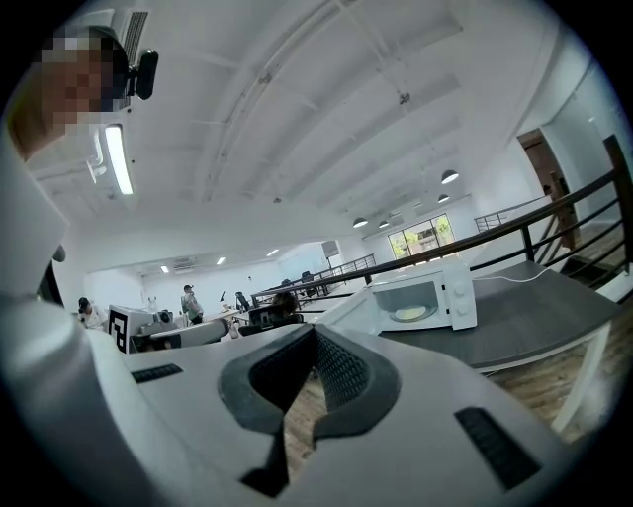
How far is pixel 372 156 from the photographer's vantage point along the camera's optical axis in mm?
3795

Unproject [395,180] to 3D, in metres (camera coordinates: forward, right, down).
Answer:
(5.068, 3.057, -2.757)

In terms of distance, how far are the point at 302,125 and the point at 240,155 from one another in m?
1.408

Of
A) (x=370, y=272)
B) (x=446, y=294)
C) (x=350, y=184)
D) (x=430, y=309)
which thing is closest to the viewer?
(x=446, y=294)

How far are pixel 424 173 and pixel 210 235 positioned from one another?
7.510 meters

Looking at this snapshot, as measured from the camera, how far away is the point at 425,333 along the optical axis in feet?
1.733

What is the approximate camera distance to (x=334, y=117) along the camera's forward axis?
7.845ft

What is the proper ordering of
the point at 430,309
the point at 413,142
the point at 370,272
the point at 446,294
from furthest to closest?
the point at 413,142, the point at 370,272, the point at 430,309, the point at 446,294

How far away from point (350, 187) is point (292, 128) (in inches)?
122.38

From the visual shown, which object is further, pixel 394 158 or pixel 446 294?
pixel 394 158

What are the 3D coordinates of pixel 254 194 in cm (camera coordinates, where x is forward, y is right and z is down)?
(411.7, -181.4, -171.4)

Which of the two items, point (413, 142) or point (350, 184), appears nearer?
point (413, 142)

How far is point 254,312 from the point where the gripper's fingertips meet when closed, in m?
1.276

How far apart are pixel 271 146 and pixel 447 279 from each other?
3526 millimetres

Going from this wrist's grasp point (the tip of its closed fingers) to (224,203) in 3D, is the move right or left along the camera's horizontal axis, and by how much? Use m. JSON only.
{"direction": "left", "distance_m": 2.472}

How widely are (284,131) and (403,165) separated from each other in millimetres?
4075

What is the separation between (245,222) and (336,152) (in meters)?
3.090

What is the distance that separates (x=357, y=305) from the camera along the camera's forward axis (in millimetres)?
616

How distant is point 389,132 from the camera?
115.28 inches

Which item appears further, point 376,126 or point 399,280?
point 376,126

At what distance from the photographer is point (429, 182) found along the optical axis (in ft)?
17.218

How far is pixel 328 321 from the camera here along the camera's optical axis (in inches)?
19.53

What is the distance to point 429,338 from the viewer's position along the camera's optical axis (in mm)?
487

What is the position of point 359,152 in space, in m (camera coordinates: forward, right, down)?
(3.523, 1.180, -2.704)

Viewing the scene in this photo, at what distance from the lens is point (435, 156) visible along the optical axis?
12.503 feet

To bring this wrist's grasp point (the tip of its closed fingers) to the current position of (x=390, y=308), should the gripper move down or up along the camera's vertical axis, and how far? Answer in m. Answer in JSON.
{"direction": "down", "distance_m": 0.274}

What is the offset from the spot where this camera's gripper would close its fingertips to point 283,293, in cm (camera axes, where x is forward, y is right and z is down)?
(127.9, -30.2, 34.1)
